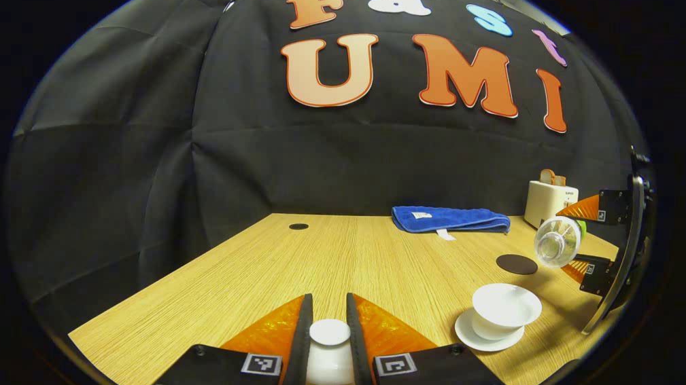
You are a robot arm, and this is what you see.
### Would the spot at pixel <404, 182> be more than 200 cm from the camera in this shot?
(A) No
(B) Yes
A

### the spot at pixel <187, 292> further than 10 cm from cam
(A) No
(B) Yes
B

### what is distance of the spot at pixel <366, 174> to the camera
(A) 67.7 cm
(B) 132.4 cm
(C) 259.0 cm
A

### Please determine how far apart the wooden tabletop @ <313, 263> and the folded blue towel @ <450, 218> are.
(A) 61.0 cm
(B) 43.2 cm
B

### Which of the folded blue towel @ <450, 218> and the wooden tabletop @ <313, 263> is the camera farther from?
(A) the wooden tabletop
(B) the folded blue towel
B

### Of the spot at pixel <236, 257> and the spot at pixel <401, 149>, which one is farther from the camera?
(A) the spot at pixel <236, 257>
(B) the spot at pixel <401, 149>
B

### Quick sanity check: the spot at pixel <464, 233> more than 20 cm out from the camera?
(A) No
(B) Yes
B

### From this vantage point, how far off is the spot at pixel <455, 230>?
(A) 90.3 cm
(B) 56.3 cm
B

